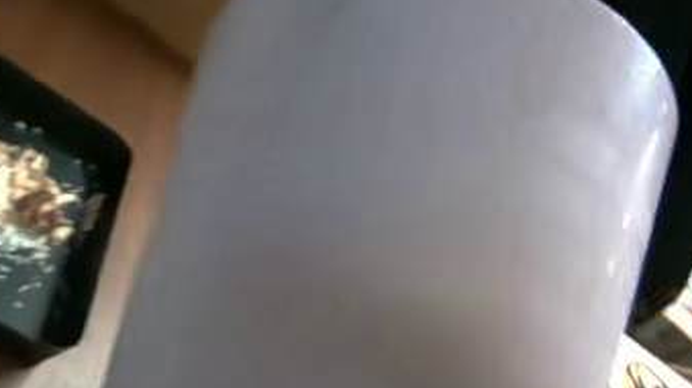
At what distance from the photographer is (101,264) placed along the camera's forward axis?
0.54 meters

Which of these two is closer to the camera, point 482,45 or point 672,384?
point 482,45

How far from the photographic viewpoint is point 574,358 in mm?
82

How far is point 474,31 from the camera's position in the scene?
3.26 inches

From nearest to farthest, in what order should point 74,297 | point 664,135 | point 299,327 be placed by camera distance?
point 299,327 < point 664,135 < point 74,297

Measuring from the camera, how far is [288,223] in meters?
0.08

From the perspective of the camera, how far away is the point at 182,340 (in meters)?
0.08

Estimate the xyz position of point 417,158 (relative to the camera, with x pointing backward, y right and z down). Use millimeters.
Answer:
(-78, 8, -4)

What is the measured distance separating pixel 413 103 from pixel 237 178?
2.2cm

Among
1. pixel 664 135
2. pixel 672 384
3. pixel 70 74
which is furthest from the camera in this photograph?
pixel 672 384

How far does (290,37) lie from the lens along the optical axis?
0.281 feet

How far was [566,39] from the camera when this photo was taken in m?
0.09

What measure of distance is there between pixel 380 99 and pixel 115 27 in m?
0.84

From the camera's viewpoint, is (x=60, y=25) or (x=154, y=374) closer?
(x=154, y=374)

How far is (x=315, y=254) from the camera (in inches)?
2.94

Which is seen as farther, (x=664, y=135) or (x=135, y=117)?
(x=135, y=117)

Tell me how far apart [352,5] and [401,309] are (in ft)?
0.12

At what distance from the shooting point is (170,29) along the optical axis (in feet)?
2.99

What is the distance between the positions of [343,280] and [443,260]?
1.1 cm

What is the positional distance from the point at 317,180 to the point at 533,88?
2.8 centimetres

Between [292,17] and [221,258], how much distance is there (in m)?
0.03

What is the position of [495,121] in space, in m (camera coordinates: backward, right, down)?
(-0.081, 0.017, -0.008)

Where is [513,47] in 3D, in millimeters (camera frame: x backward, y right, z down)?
(-83, 19, -17)
